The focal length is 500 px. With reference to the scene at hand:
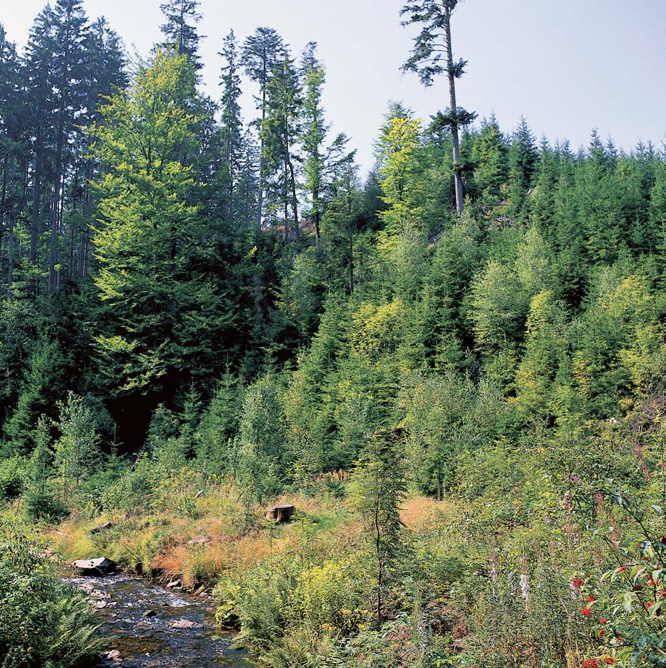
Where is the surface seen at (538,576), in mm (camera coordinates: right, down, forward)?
(2225, 2633, 5422)

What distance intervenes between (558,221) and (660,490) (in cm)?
2106

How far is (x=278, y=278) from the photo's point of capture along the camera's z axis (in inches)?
1160

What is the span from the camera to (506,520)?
843 cm

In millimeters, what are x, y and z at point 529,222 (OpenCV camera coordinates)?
(9766, -5541, 24891)

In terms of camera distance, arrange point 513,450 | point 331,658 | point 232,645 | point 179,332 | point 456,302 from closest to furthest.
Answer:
point 331,658 → point 232,645 → point 513,450 → point 456,302 → point 179,332

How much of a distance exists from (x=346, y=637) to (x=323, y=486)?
27.6 feet

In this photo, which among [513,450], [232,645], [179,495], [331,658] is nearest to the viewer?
[331,658]

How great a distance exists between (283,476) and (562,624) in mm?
11463

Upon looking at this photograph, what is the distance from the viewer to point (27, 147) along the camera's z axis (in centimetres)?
3105

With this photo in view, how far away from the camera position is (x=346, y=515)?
34.1 ft

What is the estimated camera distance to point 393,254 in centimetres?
2480

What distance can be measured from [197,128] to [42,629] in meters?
34.0

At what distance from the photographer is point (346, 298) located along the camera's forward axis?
2464cm

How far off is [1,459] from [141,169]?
14867 millimetres

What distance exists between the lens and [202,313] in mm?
26359

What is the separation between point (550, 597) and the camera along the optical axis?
5133 mm

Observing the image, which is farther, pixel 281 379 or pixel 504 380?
pixel 281 379

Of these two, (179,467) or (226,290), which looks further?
(226,290)

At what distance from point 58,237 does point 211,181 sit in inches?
411

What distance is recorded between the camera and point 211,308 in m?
26.2

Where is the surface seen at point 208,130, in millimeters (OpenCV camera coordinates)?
(-9510, -15567, 38188)
